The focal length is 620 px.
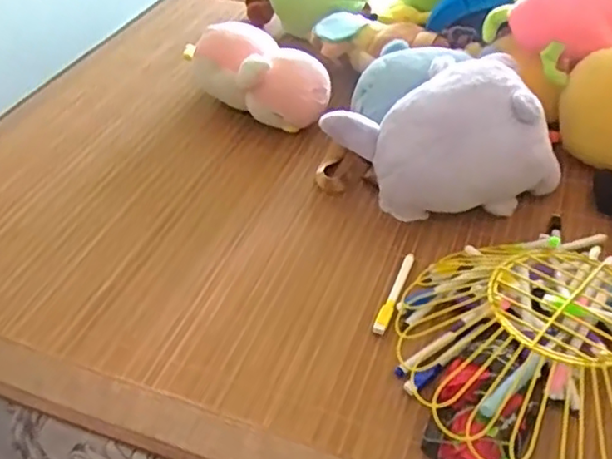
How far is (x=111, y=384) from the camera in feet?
1.940

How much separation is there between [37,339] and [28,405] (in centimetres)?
7.2

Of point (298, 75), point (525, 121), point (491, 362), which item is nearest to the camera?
point (491, 362)

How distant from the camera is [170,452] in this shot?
54.5cm

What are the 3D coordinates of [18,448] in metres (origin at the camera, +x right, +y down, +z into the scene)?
(-0.275, 0.210, 0.595)

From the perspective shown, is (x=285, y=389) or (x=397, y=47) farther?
(x=397, y=47)

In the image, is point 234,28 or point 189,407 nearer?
point 189,407

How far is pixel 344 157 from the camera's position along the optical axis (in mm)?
836

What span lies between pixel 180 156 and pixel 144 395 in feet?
1.249

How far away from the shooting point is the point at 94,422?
1.868 feet

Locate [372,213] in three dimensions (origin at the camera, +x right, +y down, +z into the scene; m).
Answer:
(0.082, -0.020, 0.757)

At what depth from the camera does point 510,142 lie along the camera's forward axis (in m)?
0.678

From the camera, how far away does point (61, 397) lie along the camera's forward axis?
1.922 ft

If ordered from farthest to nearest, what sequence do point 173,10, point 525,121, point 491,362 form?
1. point 173,10
2. point 525,121
3. point 491,362

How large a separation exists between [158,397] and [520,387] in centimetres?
32.3

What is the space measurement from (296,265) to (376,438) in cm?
21.7

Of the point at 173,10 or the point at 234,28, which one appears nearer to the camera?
the point at 234,28

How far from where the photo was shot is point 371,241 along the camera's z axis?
2.358ft

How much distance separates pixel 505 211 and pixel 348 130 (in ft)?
0.698

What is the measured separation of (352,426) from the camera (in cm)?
54.9

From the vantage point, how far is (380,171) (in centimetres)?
72.0

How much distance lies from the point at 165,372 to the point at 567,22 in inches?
24.61

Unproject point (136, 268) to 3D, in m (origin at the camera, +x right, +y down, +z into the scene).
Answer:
(-0.192, 0.044, 0.703)
